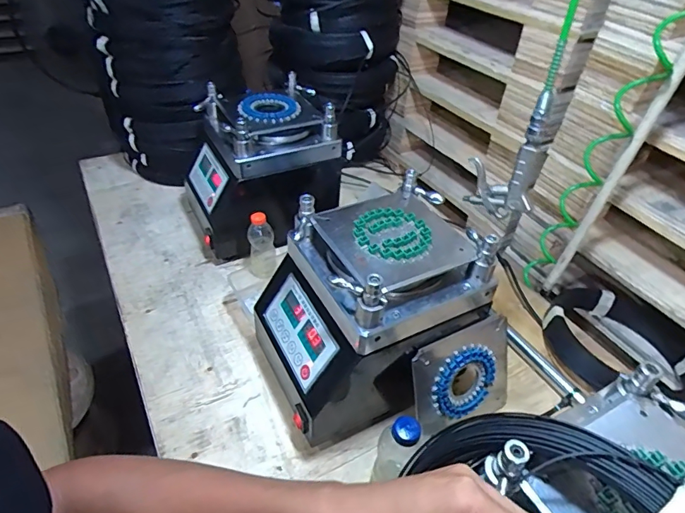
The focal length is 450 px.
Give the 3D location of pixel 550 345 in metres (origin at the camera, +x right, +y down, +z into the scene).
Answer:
(0.378, 0.163, 0.822)

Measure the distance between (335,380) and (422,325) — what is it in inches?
5.15

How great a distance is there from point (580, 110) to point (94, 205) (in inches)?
41.75

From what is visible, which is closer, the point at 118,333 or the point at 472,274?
the point at 472,274

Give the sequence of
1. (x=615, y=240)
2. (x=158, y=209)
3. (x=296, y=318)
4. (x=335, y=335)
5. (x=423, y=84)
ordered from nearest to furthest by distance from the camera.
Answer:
(x=335, y=335)
(x=296, y=318)
(x=615, y=240)
(x=158, y=209)
(x=423, y=84)

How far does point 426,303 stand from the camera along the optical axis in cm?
56.6

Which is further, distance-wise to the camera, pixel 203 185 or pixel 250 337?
pixel 203 185

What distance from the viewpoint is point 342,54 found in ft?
3.606

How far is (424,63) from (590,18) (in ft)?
1.706

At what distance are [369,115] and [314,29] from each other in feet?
0.792

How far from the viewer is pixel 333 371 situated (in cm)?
57.7

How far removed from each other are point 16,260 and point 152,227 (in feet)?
1.233

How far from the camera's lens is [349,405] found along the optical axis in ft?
2.449

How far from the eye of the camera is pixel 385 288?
1.738 ft

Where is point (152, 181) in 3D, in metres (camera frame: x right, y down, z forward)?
(-0.487, -0.192, 1.159)

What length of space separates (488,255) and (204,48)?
2.446 ft

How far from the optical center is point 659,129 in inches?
29.30

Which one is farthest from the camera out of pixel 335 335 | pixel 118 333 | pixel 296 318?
pixel 118 333

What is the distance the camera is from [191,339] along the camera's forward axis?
796mm

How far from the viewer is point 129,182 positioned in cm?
115.0

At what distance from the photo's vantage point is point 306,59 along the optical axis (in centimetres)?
111.6

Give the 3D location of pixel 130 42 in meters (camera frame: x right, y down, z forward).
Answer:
(-0.433, -0.438, 0.922)

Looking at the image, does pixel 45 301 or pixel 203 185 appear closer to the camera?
pixel 203 185
